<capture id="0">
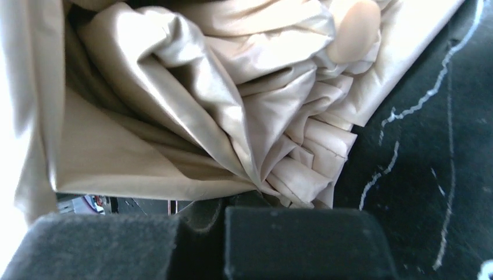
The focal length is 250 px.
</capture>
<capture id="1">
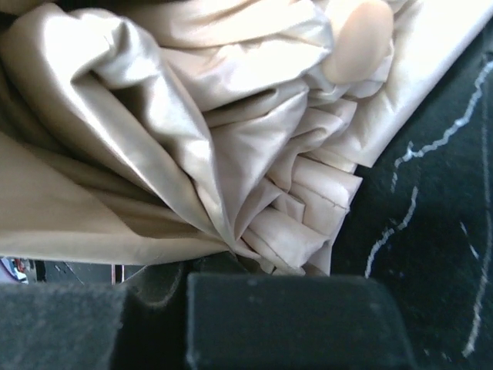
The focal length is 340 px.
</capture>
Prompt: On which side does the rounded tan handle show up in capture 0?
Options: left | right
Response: right

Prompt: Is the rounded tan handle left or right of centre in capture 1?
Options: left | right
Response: right

